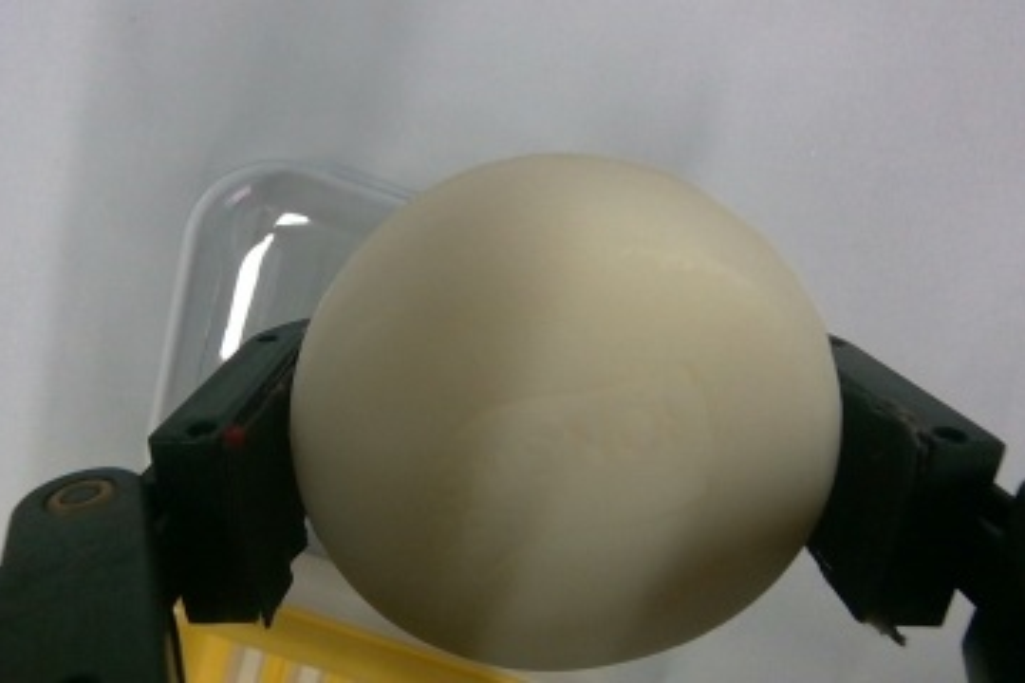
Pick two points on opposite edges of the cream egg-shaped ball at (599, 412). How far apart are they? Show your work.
True size ≈ 6.3 cm
Endpoints: (294, 412), (838, 412)
Apparent size = 838 − 294 = 544 px
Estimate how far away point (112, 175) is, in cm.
14.9
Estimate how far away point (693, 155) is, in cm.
14.0
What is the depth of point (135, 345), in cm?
16.1
